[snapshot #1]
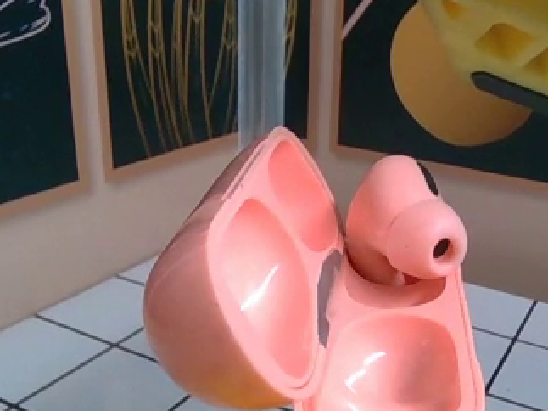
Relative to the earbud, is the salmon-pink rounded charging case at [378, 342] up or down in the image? down
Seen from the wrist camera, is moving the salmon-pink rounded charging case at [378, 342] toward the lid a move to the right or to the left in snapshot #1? left
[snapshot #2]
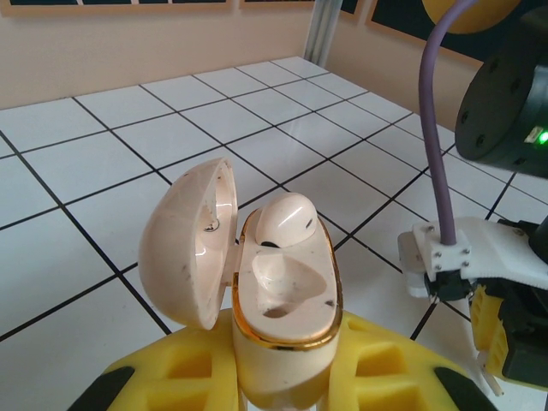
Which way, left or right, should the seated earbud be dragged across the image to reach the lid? left
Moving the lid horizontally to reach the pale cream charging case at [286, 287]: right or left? right
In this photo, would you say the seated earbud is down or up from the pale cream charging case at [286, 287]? up
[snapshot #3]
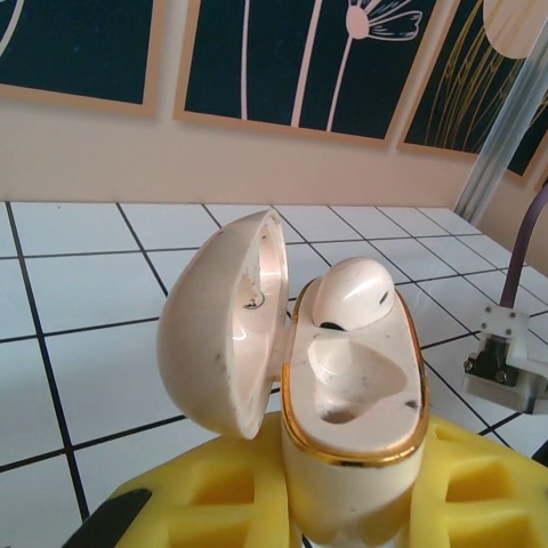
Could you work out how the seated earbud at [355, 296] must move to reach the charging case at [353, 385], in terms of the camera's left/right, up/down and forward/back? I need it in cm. left by 0.1, down by 1.4 and back by 0.9
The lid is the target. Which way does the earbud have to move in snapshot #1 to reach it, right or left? left
